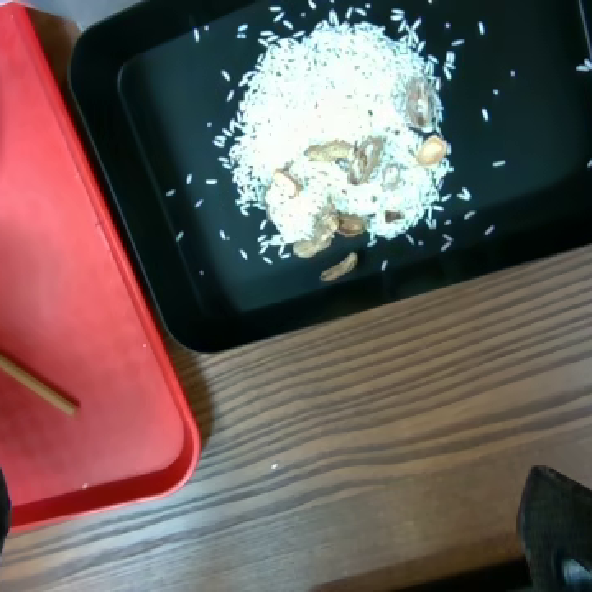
Relative to the end effector, the black tray near [573, 115] falls on the right.
The separation between the fingertips and the red tray near [17, 265] measures 313 mm.
Pointing the TCP at the black tray near [573, 115] means moving it in the image up.
The distance between the camera and the black tray near [573, 115] comes out to 279 mm.
